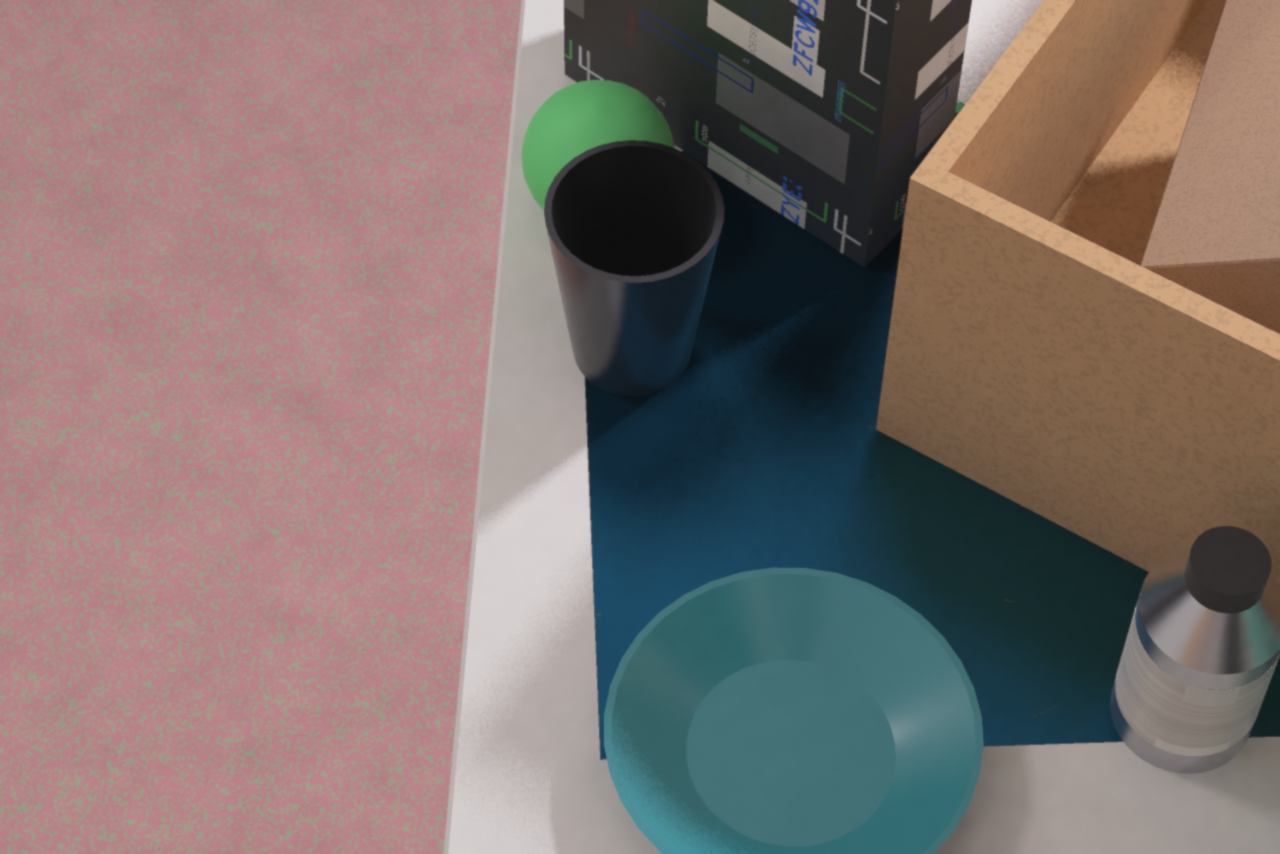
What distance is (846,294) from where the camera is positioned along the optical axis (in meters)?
1.333

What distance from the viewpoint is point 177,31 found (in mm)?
2653

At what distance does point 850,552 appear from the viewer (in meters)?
1.260

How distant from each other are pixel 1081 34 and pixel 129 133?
4.871 ft

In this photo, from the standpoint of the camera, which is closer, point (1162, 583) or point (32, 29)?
point (1162, 583)

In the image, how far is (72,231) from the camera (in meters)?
2.531

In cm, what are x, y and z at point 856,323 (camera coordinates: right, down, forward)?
(9.4, -4.5, 132.5)

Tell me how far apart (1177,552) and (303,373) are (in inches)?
54.22

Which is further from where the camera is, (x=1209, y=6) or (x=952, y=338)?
(x=1209, y=6)

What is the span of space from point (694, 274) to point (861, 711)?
0.612 ft

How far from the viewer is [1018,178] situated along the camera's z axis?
4.134ft

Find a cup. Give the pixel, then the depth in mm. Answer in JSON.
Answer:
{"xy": [633, 234], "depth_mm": 1295}

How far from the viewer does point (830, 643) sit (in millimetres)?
1226

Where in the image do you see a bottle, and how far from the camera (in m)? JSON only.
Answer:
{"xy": [1199, 653], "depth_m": 1.137}

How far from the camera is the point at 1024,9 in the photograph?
1.426 meters

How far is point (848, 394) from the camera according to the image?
1.304 meters

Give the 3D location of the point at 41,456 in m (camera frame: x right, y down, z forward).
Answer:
(-0.470, 0.023, 2.407)

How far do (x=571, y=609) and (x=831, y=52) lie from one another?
250mm

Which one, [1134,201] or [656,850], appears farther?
[1134,201]
